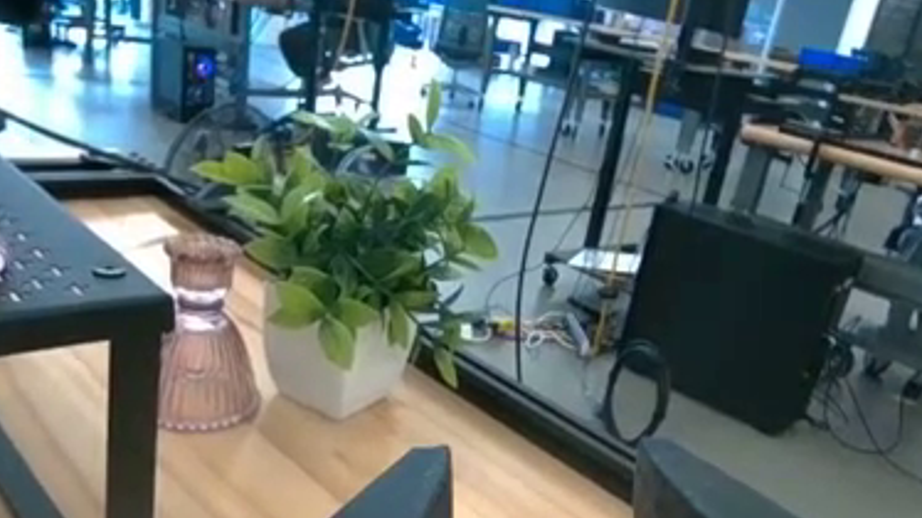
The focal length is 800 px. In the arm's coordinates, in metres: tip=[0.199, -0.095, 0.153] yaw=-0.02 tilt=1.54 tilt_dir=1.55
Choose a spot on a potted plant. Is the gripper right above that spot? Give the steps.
Potted plant: pixel (341, 257)
Where the gripper would land: below the image
Gap right in the image ≈ -0.068 m
Gap up in the image ≈ 0.297 m
Image right, in the arm's axes = (cos(yaw), sin(yaw)) = (cos(-0.02), sin(-0.02)) = (1.000, -0.020)
Image up, in the arm's axes = (-sin(yaw), cos(yaw)) = (0.020, 1.000)
Move = gap right * image right + gap up * image up = -0.068 * (1.000, -0.020) + 0.297 * (0.020, 1.000) = (-0.062, 0.298) m
Goal = tip + move = (0.199, -0.095) + (-0.062, 0.298) = (0.137, 0.203) m
Distance to move = sqrt((-0.062)^2 + 0.298^2) = 0.304 m
Lined up (within 0.02 m)? 0.304 >= 0.02, so no
